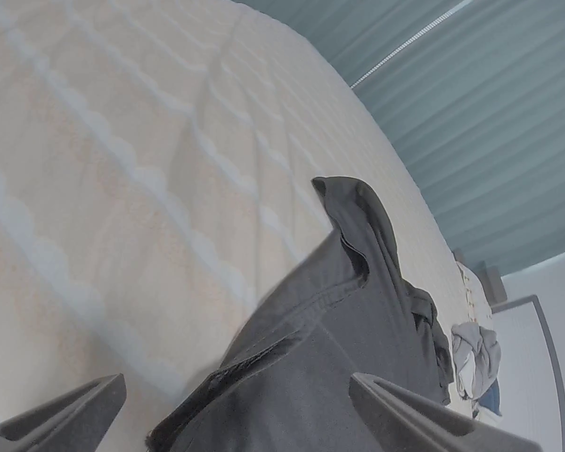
Please tell me the depth of pixel 20,263 as seen from the camera. In inches, please.
About 2.8 inches
which is nearer, pixel 47,382 or pixel 403,272
Pixel 47,382
How far off is pixel 232,180 from pixel 250,162 (inches)?
About 1.4 inches
Tell me the distance between the camera and pixel 250,162. In inches, please.
About 8.8 inches
